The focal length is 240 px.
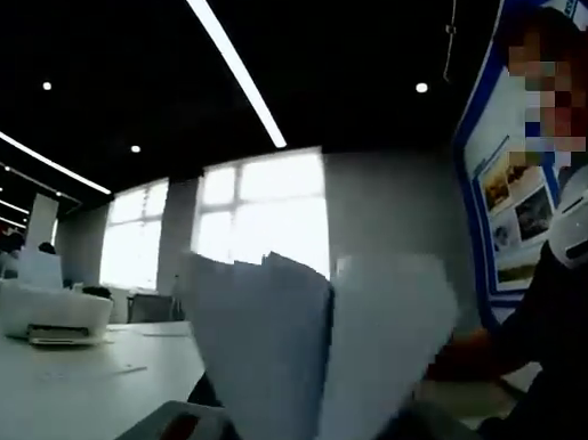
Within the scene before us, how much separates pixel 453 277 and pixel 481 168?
1.164 meters

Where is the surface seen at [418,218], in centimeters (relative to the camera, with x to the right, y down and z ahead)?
(133.6, -3.7, 235.0)

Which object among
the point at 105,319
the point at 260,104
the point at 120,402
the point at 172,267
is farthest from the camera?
the point at 172,267

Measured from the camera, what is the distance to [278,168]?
294.5cm

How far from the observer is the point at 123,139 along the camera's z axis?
252.4 centimetres

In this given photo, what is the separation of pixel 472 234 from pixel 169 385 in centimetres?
269.4

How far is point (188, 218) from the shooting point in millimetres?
3017

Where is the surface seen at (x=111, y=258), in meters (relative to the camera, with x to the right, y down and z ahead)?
(-3.196, 0.603, 3.285)

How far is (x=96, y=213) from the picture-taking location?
3759 millimetres

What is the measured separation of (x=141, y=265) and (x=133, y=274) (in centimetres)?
24.0

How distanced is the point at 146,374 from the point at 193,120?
2717mm

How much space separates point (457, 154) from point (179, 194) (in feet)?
12.088

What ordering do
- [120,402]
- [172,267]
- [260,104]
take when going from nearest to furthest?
1. [120,402]
2. [260,104]
3. [172,267]

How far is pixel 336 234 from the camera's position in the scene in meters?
2.514

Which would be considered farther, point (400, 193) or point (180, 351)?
point (400, 193)

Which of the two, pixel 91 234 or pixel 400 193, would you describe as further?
pixel 91 234

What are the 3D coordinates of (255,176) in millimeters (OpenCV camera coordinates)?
(-486, -558, 2989)

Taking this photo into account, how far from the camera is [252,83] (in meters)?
1.712

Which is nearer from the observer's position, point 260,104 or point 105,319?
point 105,319

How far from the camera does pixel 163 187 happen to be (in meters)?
3.419

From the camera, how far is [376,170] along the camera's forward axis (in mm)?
2643

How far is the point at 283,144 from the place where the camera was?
8.344ft

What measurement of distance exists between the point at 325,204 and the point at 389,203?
27.91 inches
